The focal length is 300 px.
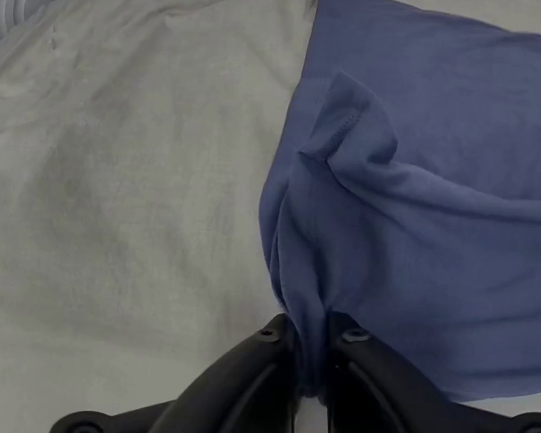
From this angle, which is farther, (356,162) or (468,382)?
(356,162)

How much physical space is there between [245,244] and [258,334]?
0.054 metres

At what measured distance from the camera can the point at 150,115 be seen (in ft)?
0.652

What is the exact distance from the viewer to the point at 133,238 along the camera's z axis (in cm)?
15.2

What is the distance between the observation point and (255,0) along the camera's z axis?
0.929 ft

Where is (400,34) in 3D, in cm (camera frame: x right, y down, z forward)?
(11.9, -16.9, 22.8)

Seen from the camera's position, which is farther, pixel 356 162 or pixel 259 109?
pixel 259 109

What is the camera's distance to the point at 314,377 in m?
0.097

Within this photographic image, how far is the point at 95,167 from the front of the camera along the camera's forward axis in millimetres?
180

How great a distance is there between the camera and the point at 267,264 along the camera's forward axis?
13.7cm

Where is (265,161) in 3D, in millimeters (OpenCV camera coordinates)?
(-3, -31, 166)

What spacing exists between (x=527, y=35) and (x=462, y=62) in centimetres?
18.0

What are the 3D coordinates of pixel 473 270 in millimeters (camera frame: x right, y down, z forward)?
(96, 28, 121)

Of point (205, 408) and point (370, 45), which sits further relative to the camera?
point (370, 45)

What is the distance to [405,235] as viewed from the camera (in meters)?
0.135

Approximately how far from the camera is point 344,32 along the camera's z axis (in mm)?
232

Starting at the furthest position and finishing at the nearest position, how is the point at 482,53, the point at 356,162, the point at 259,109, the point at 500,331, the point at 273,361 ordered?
the point at 482,53 > the point at 259,109 > the point at 356,162 > the point at 500,331 > the point at 273,361

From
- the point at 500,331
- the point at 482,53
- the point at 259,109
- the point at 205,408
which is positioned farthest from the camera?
the point at 482,53

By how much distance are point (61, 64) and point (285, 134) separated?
1.007 ft

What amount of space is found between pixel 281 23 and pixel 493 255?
261 mm

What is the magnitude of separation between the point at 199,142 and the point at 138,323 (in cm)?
10.9

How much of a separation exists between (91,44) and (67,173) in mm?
217

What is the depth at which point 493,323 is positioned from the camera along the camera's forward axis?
0.108 metres
